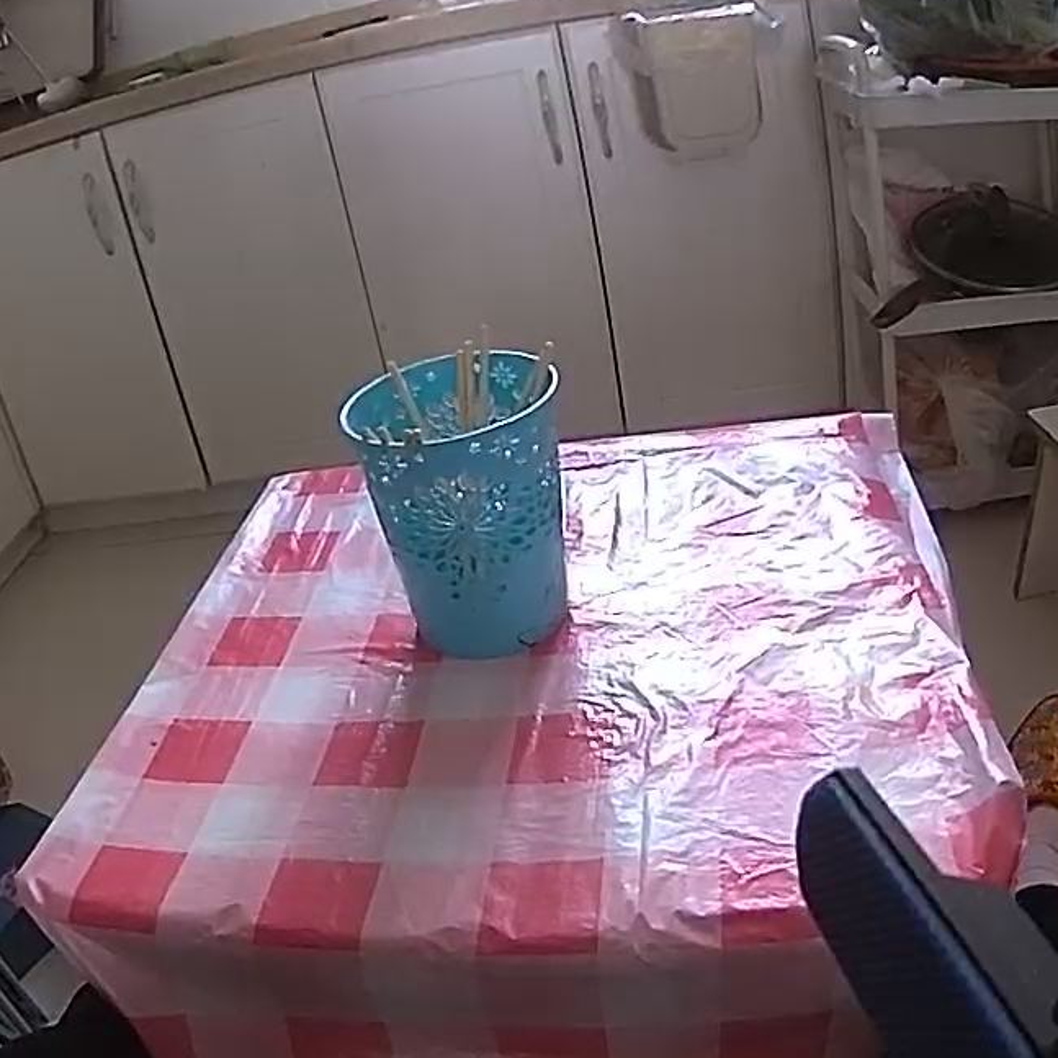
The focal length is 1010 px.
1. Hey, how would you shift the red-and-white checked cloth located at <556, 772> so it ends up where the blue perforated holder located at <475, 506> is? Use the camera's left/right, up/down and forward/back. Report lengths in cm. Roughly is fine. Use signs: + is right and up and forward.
-4, 14, 5
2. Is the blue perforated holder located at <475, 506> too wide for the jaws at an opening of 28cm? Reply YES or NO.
NO
